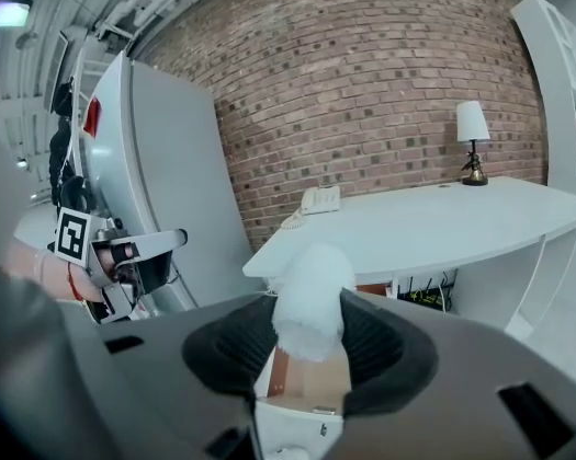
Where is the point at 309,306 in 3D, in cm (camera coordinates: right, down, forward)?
(1.2, 4.5, 9.5)

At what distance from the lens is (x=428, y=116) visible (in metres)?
0.521

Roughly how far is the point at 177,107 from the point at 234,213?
0.590 m

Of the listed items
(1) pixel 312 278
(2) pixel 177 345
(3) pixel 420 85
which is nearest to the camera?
(2) pixel 177 345

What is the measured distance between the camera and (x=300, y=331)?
9.4cm

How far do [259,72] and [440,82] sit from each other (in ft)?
3.133

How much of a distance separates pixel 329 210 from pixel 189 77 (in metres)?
1.271

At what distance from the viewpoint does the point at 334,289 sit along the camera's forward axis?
0.327 feet

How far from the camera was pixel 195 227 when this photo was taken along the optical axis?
661mm

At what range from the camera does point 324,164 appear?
0.784 meters

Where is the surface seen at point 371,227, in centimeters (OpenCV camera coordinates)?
(23.3, -0.5, 43.1)

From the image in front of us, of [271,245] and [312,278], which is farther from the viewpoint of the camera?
[271,245]

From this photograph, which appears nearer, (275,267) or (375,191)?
(275,267)

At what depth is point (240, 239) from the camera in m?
0.964

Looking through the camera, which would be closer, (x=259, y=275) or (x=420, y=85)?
(x=259, y=275)

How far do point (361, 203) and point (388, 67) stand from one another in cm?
70.2

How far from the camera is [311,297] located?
0.321 ft

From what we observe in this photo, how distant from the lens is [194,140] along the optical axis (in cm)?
65.3

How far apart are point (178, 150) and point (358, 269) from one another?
0.749 m

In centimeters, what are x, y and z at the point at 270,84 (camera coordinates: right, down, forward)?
(-11.5, -75.3, 68.8)

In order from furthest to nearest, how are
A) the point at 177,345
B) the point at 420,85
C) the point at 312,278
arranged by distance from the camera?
1. the point at 420,85
2. the point at 312,278
3. the point at 177,345

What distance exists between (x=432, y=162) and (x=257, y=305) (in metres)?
0.968

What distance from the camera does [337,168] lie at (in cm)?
77.0
